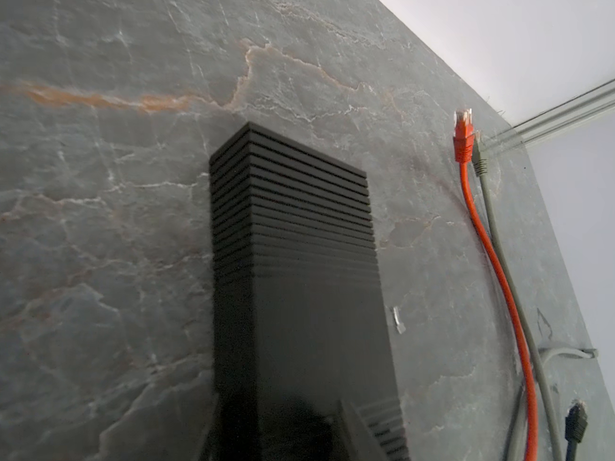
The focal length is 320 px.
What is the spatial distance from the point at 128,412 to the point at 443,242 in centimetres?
23.6

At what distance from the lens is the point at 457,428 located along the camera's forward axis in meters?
0.20

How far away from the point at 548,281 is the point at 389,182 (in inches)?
14.32

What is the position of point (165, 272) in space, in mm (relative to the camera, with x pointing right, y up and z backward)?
(-47, -13, -100)

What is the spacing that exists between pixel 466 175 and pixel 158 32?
0.934ft

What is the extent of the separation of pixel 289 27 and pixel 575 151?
64.0 centimetres

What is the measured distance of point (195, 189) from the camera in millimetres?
117

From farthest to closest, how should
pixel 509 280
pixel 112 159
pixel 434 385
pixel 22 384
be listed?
pixel 509 280 → pixel 434 385 → pixel 112 159 → pixel 22 384

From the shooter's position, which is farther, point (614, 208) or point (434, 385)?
point (614, 208)

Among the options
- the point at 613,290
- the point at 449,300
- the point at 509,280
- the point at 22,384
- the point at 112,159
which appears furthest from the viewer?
the point at 613,290

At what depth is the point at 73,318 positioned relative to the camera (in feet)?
0.26

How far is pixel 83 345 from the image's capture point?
0.259 ft

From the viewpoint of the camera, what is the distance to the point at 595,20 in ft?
1.48

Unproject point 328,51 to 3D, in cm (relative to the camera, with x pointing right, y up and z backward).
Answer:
(1.3, 11.0, -21.8)

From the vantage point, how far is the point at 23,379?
0.225 ft

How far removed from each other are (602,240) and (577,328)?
16.5 cm

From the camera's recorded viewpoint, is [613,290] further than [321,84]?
Yes

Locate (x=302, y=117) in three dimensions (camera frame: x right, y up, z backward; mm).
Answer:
(-4, 57, -178)

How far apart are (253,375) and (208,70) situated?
11.9 cm

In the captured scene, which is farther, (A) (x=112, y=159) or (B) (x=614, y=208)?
(B) (x=614, y=208)

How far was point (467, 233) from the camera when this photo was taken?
0.30 meters

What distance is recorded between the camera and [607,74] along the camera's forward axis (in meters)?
0.57

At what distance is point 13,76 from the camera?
3.32 inches
